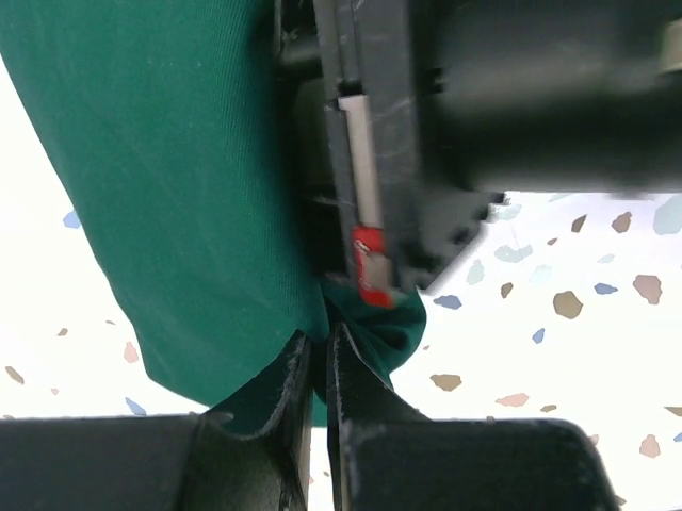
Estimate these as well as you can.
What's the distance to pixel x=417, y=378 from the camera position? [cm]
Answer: That's 26.7cm.
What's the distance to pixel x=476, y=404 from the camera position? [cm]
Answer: That's 26.8cm.
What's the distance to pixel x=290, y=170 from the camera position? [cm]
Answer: That's 12.5cm.
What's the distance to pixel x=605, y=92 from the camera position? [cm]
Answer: That's 6.7cm.
